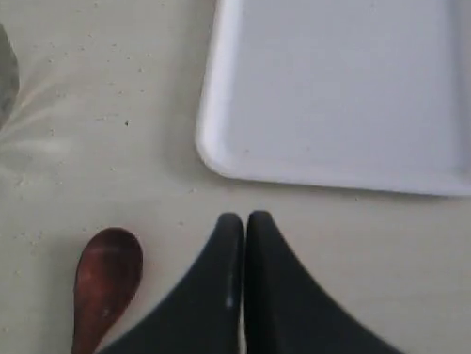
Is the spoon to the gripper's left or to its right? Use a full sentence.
The lateral correction needed for the spoon is to the left.
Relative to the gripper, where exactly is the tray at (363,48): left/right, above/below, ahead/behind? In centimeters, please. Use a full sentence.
In gripper coordinates, the offset from the fingertips to the tray is 9.0 cm right, 0.2 cm up and 24.5 cm forward.
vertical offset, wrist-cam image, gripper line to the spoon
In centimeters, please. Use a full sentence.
In the eye-in-hand camera, the up/down gap between the gripper's aim and the spoon is 10.7 cm down.
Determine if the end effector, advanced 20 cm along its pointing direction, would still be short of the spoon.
no
